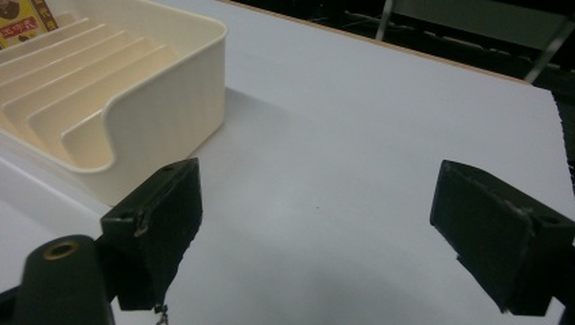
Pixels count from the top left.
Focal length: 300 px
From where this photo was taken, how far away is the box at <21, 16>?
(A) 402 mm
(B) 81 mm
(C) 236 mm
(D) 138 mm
C
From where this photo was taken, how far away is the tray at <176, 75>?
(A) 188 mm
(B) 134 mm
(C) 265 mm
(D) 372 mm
A
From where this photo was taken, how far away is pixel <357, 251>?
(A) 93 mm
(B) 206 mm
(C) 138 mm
B
